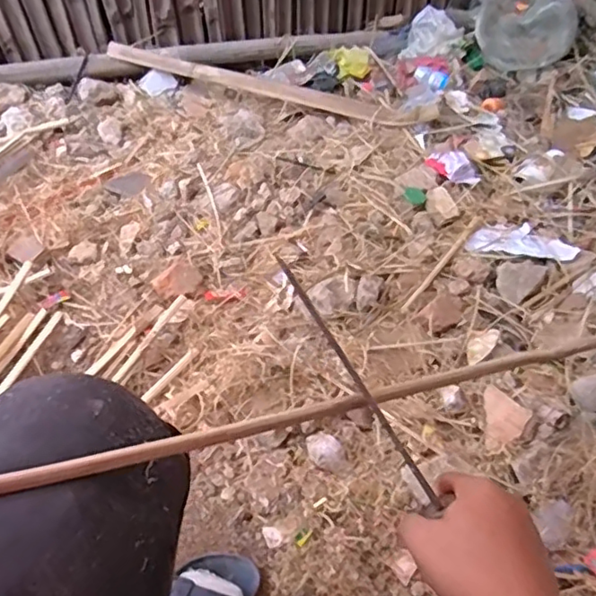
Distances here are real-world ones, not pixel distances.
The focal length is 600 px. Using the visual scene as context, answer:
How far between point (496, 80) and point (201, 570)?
1.181 m

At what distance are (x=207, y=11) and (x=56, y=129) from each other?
0.427 m

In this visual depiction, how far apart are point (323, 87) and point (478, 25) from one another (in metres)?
0.384

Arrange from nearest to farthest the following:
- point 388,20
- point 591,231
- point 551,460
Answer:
point 551,460, point 591,231, point 388,20

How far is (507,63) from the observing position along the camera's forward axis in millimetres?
1368

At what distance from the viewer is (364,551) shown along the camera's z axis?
74.9 centimetres

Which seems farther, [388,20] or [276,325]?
[388,20]

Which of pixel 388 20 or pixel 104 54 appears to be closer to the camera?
pixel 104 54

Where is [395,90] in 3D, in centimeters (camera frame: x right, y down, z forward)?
(21.8, -46.2, 135.4)

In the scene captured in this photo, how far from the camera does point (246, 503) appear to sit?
78.5 centimetres

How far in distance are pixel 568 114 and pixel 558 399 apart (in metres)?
0.713

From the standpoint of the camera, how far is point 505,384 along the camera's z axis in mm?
864

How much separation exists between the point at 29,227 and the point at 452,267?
29.86 inches

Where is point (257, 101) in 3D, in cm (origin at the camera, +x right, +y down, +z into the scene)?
(-8.8, -42.9, 134.1)

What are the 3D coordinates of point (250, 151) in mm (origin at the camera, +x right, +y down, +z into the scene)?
(-94, -294, 1224)

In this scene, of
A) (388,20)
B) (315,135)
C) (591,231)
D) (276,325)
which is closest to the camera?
(276,325)

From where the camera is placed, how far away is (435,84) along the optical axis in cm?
133.3

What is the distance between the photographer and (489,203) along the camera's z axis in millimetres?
1127

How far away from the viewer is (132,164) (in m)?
1.215

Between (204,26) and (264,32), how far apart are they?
0.139 meters

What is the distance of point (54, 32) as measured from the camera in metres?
1.296

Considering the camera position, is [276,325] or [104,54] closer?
[276,325]

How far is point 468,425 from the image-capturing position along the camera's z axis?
841 mm
